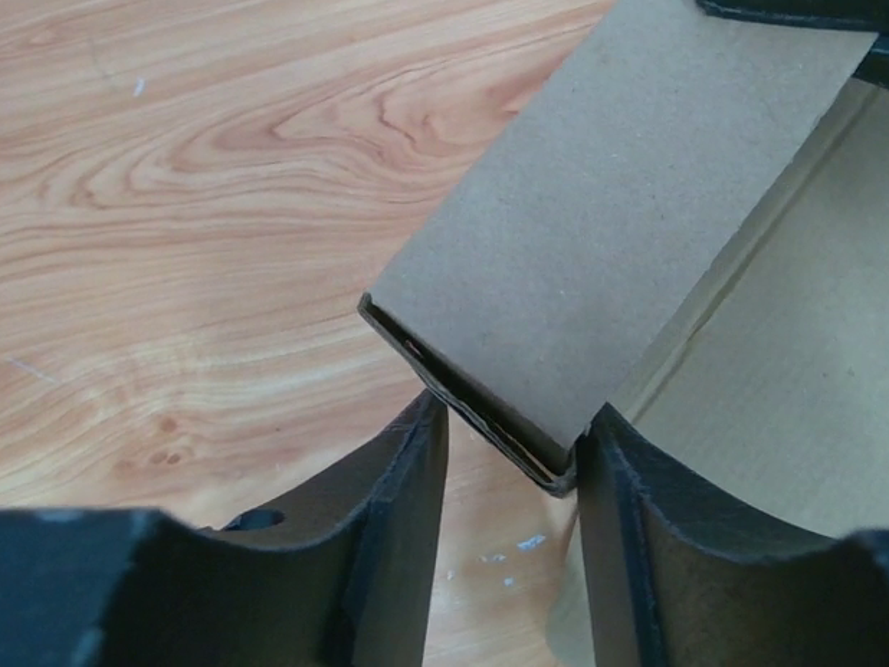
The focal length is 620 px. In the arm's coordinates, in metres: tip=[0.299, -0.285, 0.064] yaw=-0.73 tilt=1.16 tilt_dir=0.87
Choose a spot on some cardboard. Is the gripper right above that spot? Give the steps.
Cardboard: pixel (524, 299)
Going straight down, the gripper lands at: (510, 400)
Error right in the picture ≈ 0.005 m
Error up in the picture ≈ 0.014 m
Picture right, in the arm's axes = (cos(yaw), sin(yaw)) = (cos(-0.73), sin(-0.73)) = (0.745, -0.667)
Picture up, in the arm's axes = (-sin(yaw), cos(yaw)) = (0.667, 0.745)
Move = error right × picture right + error up × picture up = 0.005 × (0.745, -0.667) + 0.014 × (0.667, 0.745) = (0.013, 0.007) m
Target = tip + move = (0.299, -0.285) + (0.013, 0.007) = (0.312, -0.278) m
Length of the move = √(0.013² + 0.007²) = 0.015 m
Lined up (within 0.02 m)? 0.015 < 0.02, so yes
